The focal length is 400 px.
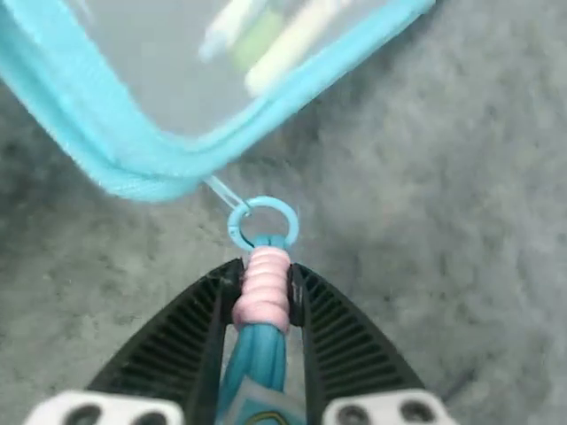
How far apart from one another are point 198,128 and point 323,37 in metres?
0.08

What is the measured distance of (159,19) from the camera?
192 mm

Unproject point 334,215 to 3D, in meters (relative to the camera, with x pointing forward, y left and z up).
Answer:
(0.208, -0.022, -0.001)

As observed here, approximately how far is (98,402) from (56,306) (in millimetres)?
137

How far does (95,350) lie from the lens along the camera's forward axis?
189 mm

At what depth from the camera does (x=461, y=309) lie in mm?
218

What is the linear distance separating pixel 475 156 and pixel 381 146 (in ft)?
0.18

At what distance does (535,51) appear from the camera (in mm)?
238

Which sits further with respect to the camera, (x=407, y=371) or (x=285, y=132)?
(x=285, y=132)

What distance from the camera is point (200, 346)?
0.10 m

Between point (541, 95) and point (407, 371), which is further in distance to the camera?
point (541, 95)

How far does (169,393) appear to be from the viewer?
0.08 meters

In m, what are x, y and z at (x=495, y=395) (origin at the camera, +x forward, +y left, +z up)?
(0.219, -0.111, -0.100)

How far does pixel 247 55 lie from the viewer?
199mm

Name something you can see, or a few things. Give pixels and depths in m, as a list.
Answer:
- pink bead (263, 302): 0.121 m

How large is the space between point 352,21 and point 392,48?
0.090 feet

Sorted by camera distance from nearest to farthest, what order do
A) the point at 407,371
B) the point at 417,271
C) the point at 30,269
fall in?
the point at 407,371
the point at 30,269
the point at 417,271

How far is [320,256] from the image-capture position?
20.6 cm
